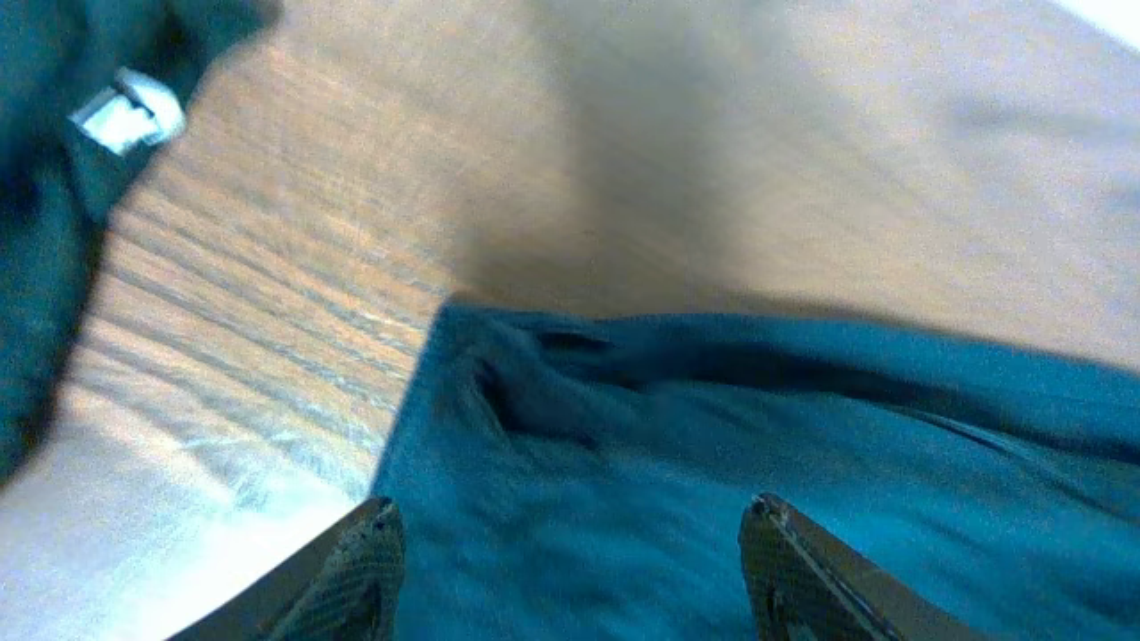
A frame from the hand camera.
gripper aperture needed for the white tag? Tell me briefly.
Just about 2.6 cm.

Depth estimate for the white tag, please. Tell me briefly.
Around 17.5 cm.

